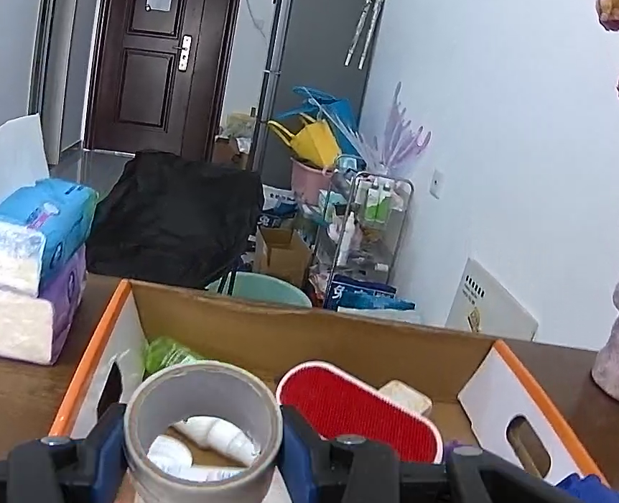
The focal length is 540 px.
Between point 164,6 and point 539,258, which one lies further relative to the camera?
point 164,6

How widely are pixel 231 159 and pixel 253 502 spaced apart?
418.3 cm

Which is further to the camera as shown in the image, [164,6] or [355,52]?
[164,6]

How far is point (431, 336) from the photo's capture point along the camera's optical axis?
17.70 inches

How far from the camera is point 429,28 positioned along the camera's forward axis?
2.115m

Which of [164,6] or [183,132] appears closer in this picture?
[164,6]

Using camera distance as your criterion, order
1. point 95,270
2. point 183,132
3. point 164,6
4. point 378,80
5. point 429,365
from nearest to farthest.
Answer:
1. point 429,365
2. point 95,270
3. point 378,80
4. point 164,6
5. point 183,132

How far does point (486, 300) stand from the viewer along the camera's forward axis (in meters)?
1.440

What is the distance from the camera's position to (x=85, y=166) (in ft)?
12.548

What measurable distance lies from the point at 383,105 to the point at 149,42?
2.587m

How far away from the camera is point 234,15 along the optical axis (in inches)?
167.70

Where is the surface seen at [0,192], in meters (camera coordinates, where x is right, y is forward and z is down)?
(-0.221, 0.342, -0.046)

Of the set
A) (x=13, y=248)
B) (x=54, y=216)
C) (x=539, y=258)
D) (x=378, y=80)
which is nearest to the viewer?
(x=13, y=248)

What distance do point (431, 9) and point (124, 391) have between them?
2217mm

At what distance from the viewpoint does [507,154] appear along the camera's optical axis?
1466mm

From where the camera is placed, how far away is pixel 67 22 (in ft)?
11.173

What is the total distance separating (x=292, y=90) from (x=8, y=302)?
8.514ft

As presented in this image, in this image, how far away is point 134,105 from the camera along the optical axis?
4387 mm

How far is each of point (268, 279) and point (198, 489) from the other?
201.2 centimetres

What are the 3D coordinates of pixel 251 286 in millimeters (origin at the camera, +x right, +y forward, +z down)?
(-223, 2073, 135)

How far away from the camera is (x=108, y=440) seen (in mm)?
112

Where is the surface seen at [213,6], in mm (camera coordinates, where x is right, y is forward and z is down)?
(-738, 4208, -2106)

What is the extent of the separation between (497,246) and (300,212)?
1380 millimetres
